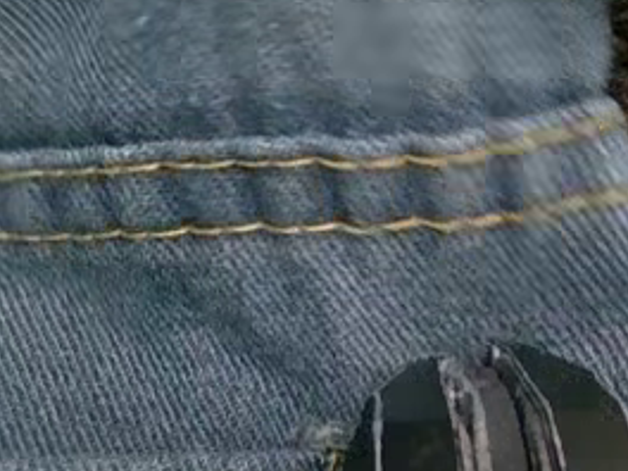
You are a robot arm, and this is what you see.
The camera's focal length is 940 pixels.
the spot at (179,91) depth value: 10.8 cm
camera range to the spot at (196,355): 10.4 cm
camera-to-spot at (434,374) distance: 8.0 cm
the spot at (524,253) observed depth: 9.7 cm
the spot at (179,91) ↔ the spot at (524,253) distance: 4.2 cm
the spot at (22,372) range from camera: 10.6 cm
